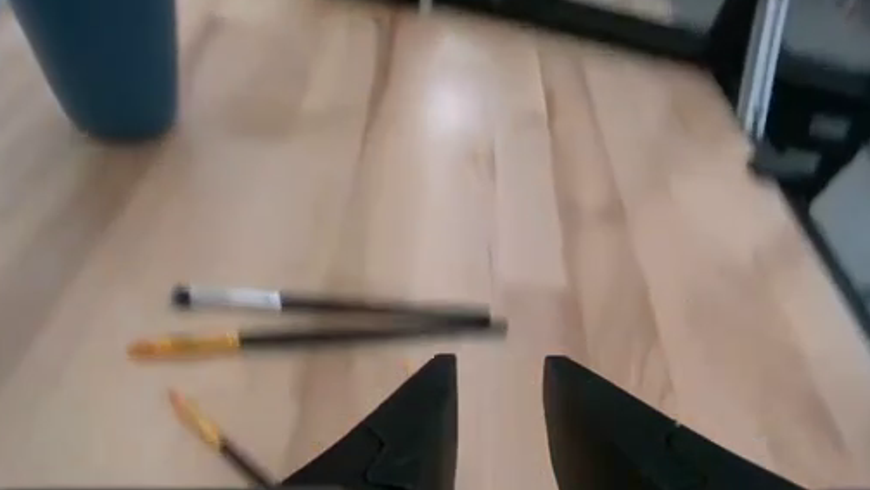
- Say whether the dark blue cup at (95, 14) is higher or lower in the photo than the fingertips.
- higher
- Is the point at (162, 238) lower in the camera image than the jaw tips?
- no
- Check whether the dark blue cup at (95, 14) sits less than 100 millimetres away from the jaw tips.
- no
